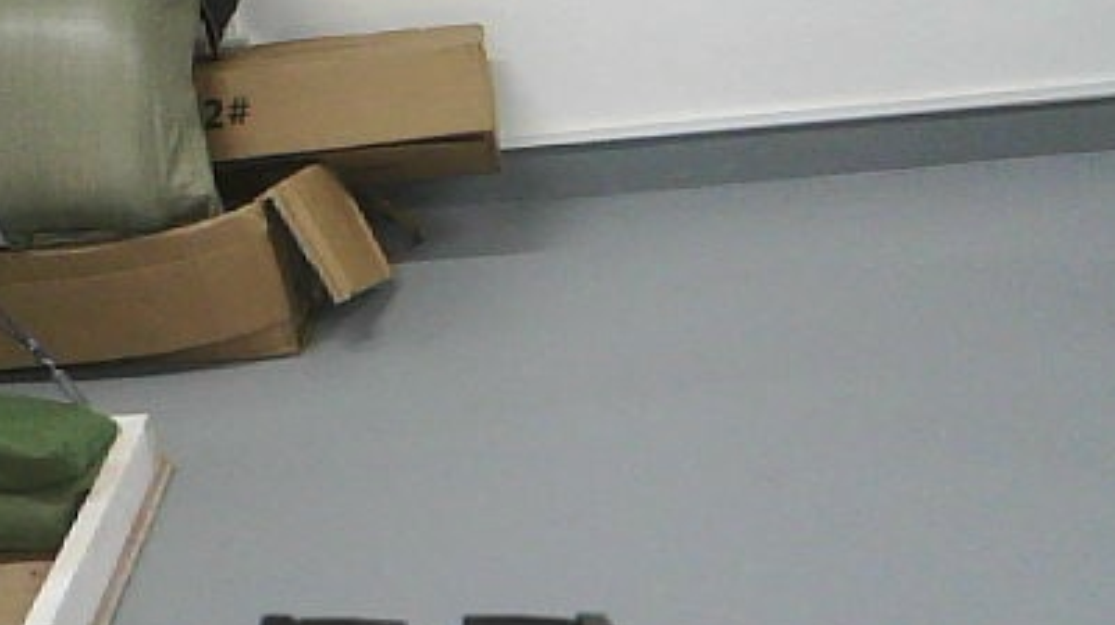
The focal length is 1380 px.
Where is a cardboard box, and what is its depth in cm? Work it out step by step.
Pixel: (387, 106)
Opposite edges: (340, 36), (353, 182)
Size in the image = sqrt((353 - 340)^2 + (182 - 36)^2) = 147 px
True size ≈ 25.5 cm
Distance = focal length * true size / size in the image = 1380 * 25.5 / 147 = 239.4 cm
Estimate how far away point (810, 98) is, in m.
2.470
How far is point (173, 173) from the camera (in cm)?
200.1
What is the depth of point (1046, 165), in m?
2.434
